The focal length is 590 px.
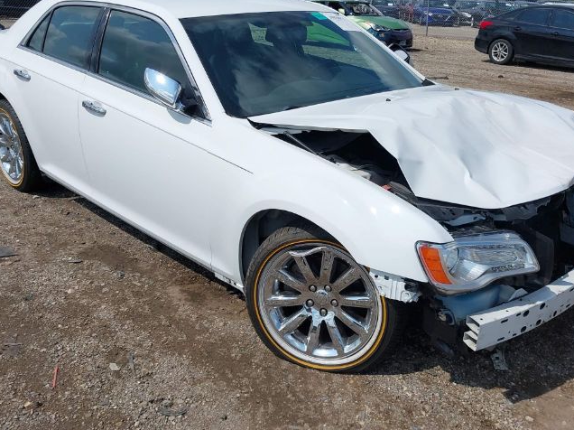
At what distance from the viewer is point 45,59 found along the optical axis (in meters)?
4.47

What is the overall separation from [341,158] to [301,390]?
1.22m

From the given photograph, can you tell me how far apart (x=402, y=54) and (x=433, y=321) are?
2644 millimetres

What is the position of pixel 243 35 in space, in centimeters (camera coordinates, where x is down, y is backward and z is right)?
(-110, -365, -27)

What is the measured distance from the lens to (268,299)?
9.93 feet

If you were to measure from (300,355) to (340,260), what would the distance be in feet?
1.83

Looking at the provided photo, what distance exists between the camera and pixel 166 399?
287cm

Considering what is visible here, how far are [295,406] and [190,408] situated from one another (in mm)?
487

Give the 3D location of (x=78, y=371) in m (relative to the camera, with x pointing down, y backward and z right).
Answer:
(0.79, -3.06, -1.05)

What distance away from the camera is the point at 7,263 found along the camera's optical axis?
4.15 meters

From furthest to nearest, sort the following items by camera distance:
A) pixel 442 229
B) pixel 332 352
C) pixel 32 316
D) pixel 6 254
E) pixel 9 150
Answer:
pixel 9 150
pixel 6 254
pixel 32 316
pixel 332 352
pixel 442 229

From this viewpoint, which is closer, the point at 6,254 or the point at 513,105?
the point at 513,105

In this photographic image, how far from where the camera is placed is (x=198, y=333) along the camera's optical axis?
3.36 metres

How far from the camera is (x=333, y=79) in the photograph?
3.77 m

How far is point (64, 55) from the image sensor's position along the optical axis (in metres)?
4.33

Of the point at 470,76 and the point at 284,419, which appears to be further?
the point at 470,76

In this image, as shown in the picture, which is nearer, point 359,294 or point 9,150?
point 359,294

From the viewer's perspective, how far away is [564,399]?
9.31ft

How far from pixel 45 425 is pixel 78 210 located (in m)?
2.58

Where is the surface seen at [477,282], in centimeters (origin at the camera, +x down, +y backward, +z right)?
(29, -250, 82)

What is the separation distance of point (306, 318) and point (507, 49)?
1364 cm

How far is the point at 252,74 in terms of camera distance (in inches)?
137

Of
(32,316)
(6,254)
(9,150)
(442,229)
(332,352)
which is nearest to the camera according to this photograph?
(442,229)
